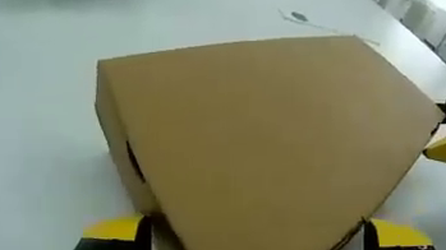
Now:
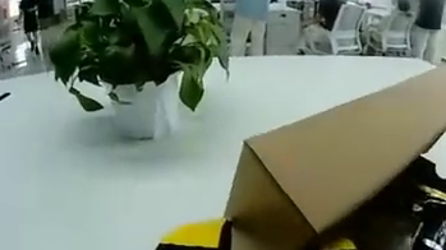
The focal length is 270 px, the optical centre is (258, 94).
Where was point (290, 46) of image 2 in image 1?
out of view
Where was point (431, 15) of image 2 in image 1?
out of view
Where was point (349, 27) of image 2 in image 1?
out of view
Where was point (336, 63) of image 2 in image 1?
out of view
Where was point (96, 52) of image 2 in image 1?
out of view
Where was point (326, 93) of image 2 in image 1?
out of view
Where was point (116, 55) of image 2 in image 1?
out of view
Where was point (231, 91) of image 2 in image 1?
out of view
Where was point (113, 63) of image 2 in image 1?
out of view
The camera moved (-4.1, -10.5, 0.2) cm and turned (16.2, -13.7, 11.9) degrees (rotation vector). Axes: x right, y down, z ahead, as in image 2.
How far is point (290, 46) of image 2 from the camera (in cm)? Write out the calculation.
Same point in image 1: out of view, so can't triangulate
Estimated depth: about 306.8 cm
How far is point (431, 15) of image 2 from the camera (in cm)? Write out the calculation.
Same point in image 1: out of view, so can't triangulate
Estimated depth: about 255.7 cm
